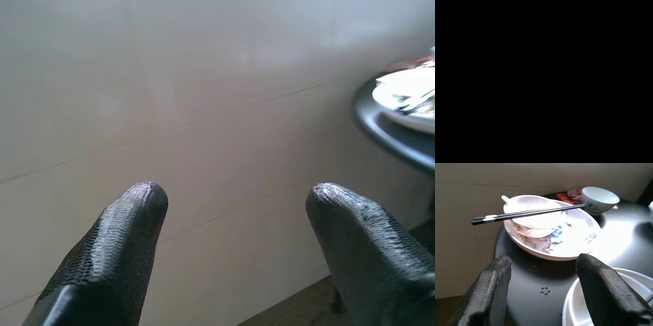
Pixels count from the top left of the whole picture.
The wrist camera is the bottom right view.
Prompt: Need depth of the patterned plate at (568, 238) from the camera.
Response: ~34.9 centimetres

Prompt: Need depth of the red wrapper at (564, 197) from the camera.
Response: ~48.9 centimetres

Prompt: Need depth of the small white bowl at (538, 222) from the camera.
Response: ~31.5 centimetres

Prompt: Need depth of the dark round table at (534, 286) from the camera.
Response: ~25.8 centimetres

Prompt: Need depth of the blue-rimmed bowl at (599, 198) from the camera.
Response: ~43.3 centimetres

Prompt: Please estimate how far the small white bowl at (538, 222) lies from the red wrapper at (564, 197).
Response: ~22.5 centimetres

